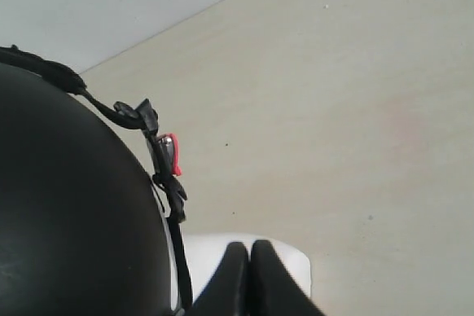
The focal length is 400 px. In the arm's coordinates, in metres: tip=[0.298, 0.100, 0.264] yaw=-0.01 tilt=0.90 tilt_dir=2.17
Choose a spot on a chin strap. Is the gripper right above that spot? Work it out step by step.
Chin strap: at (165, 158)
Where the gripper would land: (438, 298)
Error right in the image ≈ -0.092 m
Error up in the image ≈ 0.069 m
Image right, in the arm's axes = (cos(yaw), sin(yaw)) = (cos(-0.01), sin(-0.01)) = (1.000, -0.010)
Image up, in the arm's axes = (-sin(yaw), cos(yaw)) = (0.010, 1.000)
Move = error right · image right + error up · image up = -0.092 · (1.000, -0.010) + 0.069 · (0.010, 1.000) = (-0.091, 0.070) m
Goal = tip + move = (0.298, 0.100) + (-0.091, 0.070) = (0.207, 0.170) m
Length of the move = √((-0.091)² + 0.070²) = 0.115 m
Lined up (within 0.02 m)? 0.115 ≥ 0.02, so no
